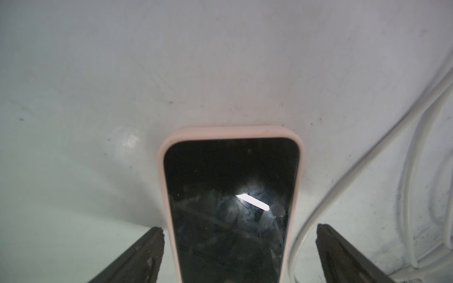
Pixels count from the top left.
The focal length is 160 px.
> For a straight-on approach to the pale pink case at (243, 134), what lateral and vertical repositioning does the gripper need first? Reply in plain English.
Go 0.004 m right and 0.055 m up.
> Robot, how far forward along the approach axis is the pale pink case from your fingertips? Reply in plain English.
0.012 m in the pointing direction.
